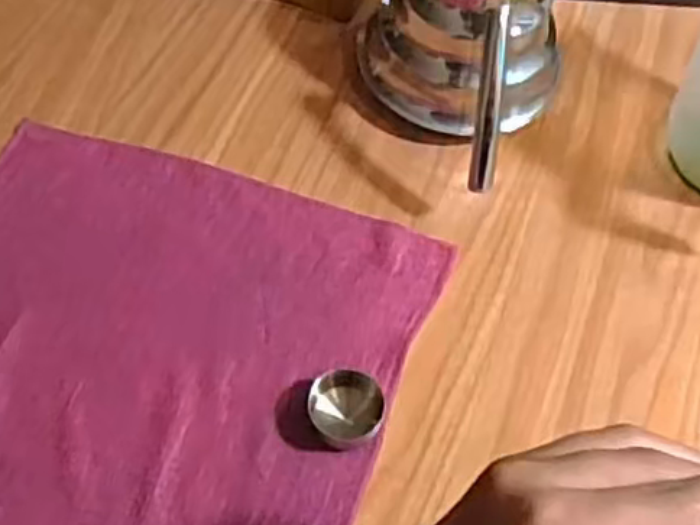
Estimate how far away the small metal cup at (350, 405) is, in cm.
51.4
